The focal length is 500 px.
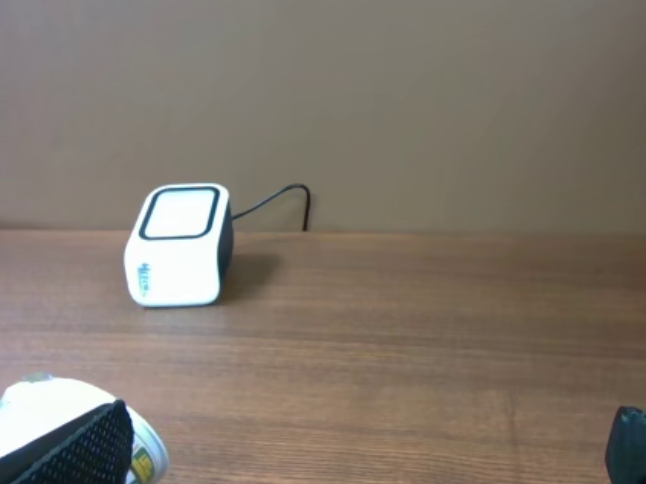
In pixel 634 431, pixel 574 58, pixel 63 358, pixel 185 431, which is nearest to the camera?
pixel 634 431

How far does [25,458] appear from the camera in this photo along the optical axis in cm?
7.3

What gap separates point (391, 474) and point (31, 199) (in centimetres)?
62.7

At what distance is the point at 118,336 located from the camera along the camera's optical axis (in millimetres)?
464

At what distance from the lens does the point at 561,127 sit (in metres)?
0.54

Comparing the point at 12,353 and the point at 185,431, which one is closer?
the point at 185,431

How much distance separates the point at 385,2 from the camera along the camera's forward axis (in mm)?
515

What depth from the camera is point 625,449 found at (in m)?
0.08

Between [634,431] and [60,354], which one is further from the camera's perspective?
[60,354]

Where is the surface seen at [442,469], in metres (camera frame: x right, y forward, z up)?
(0.075, 0.302, -0.142)

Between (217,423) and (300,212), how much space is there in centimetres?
33.4

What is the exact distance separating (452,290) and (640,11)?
1.122ft

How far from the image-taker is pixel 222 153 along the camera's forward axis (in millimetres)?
625

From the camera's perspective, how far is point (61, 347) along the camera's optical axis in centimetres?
45.6

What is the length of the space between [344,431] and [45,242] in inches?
20.58

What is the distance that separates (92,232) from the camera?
2.279ft

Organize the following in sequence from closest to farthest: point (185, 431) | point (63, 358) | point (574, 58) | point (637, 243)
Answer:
point (185, 431) < point (63, 358) < point (574, 58) < point (637, 243)

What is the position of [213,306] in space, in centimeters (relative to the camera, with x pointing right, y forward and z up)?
(-10.7, 49.8, -6.3)

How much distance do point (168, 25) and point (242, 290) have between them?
0.31 meters

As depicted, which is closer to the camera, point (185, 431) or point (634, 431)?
point (634, 431)

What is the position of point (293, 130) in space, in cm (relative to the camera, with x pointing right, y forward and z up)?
(-3.3, 59.6, 13.2)

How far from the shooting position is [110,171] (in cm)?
66.6

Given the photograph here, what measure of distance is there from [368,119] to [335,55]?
3.12 inches
